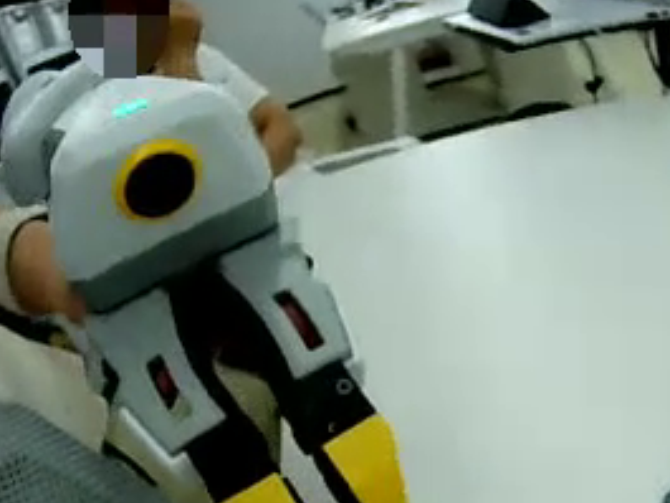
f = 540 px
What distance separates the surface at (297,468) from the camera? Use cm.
28.2 centimetres
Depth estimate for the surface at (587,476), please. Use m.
0.214 metres
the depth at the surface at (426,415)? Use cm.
28.2 centimetres
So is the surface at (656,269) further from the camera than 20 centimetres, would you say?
yep
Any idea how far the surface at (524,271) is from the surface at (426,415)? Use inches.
5.5 inches
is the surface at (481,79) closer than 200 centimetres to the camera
nope
